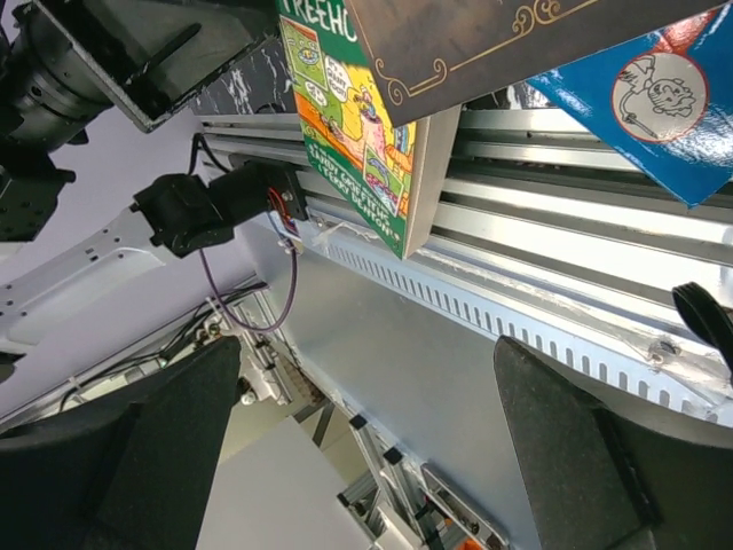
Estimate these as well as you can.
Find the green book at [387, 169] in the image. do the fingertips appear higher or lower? Lower.
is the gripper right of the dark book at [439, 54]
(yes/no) No.
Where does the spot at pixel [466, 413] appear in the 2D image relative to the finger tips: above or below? Below.
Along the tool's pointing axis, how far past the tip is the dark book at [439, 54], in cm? 5.2
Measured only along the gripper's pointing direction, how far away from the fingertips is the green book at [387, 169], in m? 0.149
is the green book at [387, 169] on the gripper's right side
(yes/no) Yes.
